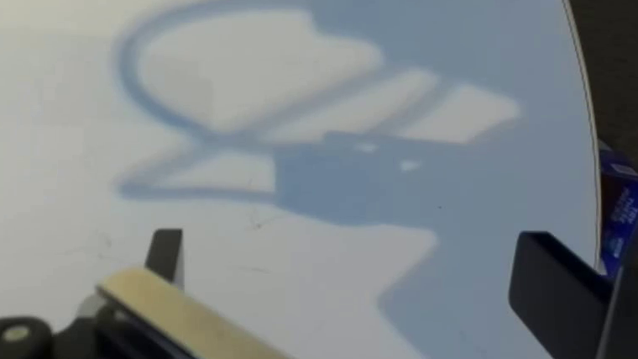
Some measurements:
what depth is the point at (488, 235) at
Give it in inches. Maybe 12 inches.
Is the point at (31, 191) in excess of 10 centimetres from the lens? Yes
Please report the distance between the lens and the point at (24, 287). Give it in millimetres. The depth is 313 millimetres.
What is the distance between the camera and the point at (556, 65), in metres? Looks like 0.27 metres.
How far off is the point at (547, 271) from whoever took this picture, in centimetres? 15 centimetres.
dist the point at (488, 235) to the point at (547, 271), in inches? They're about 6 inches apart.
